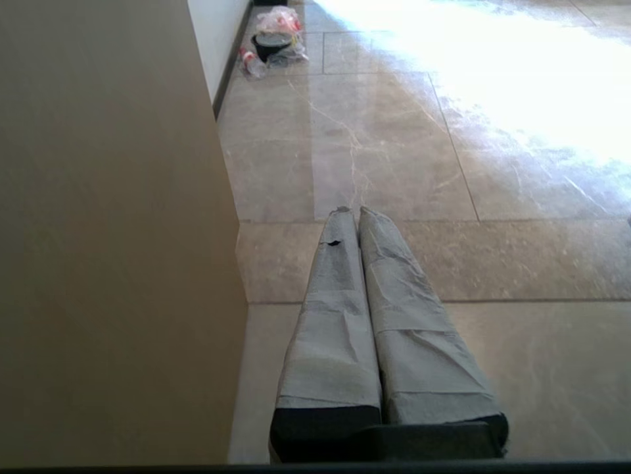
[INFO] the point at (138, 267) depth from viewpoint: 41.6 cm
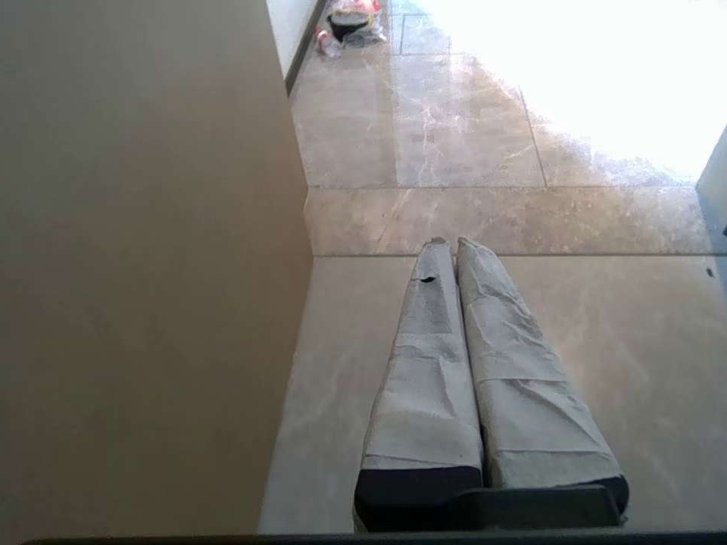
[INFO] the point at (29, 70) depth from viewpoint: 34.3 cm
